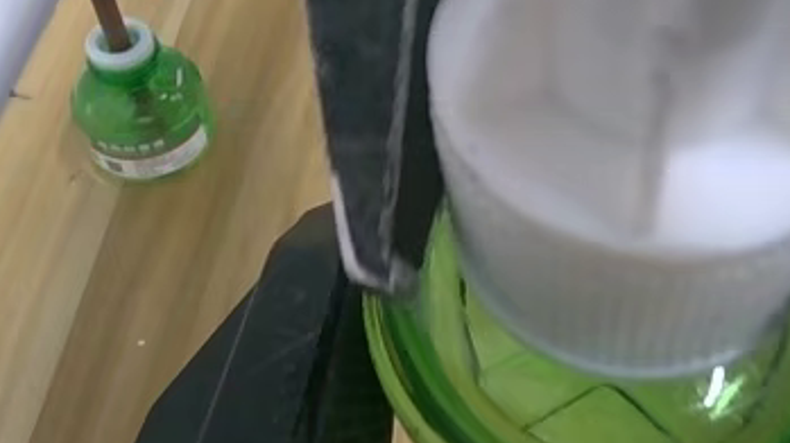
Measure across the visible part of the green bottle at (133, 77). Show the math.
Real span ≈ 4.0 cm
Edge pixels: (73, 106), (184, 54)
Apparent span = √((184 − 73)² + (106 − 54)²) = 123 px
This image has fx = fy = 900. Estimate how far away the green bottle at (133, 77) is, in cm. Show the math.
Depth = focal length × real span / apparent span = 900 × 4.0 / 123 = 29.3 cm
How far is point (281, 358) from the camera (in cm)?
6.4
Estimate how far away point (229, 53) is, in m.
0.361
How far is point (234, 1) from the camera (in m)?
0.378
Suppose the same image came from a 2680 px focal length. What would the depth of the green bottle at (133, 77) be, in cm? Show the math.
Depth = focal length × real span / apparent span = 2680 × 4.0 / 123 = 87.2 cm
